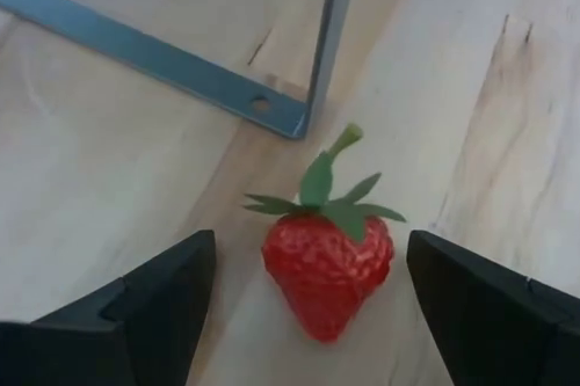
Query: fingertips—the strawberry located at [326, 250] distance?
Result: about 1.6 centimeters
